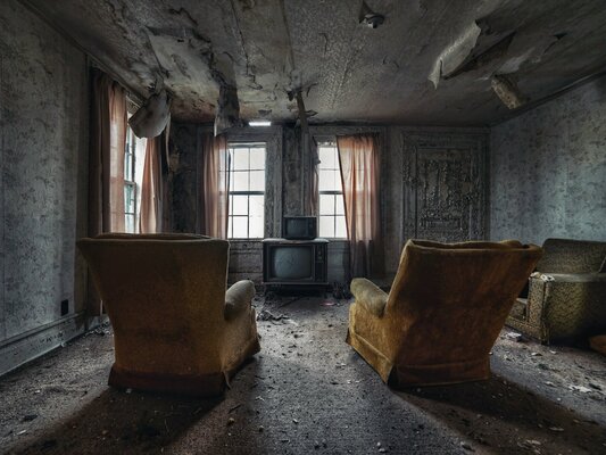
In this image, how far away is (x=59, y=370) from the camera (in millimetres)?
1902

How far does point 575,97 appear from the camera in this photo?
343 centimetres

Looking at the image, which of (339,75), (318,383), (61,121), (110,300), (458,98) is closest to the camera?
(110,300)

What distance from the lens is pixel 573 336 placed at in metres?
2.47

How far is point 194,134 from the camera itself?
182 inches

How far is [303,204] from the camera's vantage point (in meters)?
4.69

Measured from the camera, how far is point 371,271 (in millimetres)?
4613

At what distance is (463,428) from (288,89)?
3479 millimetres

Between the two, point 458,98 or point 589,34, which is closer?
point 589,34

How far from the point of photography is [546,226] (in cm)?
385

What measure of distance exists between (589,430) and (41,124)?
3.87m

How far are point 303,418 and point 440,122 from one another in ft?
15.2

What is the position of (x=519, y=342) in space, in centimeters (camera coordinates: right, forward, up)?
(186, 254, -100)

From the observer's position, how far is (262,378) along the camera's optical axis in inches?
72.9

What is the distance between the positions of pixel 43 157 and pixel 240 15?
6.08ft

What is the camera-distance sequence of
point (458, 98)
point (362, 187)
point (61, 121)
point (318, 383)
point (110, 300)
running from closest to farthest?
point (110, 300) < point (318, 383) < point (61, 121) < point (458, 98) < point (362, 187)

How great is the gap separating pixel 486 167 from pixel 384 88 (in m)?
2.51

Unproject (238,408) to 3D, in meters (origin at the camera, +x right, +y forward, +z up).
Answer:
(-0.34, 1.52, -0.96)

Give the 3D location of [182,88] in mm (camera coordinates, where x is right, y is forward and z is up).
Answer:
(-1439, 3398, 1660)

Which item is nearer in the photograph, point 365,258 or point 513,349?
point 513,349

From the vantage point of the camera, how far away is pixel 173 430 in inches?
52.4

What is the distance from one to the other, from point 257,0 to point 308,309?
2967 millimetres

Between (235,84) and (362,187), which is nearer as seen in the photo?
(235,84)
